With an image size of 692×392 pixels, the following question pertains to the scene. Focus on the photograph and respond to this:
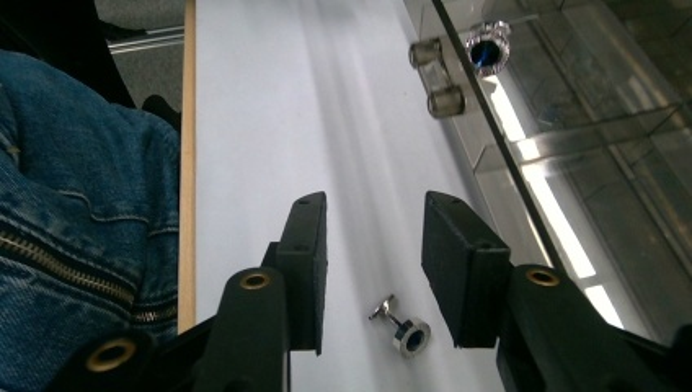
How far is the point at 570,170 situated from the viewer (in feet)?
0.646

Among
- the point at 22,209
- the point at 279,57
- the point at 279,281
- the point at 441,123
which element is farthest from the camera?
the point at 279,57

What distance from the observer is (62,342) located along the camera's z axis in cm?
15.2

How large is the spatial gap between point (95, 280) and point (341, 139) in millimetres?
151

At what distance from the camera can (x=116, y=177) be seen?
0.748 feet

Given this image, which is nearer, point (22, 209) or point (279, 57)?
point (22, 209)

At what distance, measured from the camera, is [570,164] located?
19.8 centimetres

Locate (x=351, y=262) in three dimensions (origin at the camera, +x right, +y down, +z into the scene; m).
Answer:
(0.003, 0.035, 0.185)

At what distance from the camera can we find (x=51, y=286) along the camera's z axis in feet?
0.501

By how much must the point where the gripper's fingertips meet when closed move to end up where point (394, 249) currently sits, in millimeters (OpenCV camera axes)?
(17, 22, 75)

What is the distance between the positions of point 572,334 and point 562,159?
0.585ft

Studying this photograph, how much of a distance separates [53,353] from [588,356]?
189mm

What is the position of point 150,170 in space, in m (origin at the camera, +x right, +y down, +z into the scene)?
(-0.143, -0.018, 0.260)

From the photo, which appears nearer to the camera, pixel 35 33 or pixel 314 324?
pixel 314 324

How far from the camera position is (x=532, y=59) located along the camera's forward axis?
0.704 feet

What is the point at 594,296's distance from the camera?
0.172 metres

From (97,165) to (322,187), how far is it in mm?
147

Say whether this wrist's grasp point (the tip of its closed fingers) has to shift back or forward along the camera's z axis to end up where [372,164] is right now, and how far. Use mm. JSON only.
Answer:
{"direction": "forward", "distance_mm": 98}

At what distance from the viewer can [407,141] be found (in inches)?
8.53

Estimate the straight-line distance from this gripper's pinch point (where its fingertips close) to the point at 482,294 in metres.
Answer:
0.046

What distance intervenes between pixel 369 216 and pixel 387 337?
63mm

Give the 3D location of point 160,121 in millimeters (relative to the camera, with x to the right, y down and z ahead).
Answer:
(-177, -71, 338)

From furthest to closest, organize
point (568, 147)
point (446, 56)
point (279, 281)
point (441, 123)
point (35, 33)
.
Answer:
point (35, 33) > point (441, 123) > point (568, 147) > point (446, 56) > point (279, 281)

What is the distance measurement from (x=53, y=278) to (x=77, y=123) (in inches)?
5.05

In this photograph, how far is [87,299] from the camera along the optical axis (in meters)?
0.167

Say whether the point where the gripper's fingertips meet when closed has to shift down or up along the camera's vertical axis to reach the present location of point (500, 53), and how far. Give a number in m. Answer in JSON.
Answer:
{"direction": "up", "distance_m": 0.062}
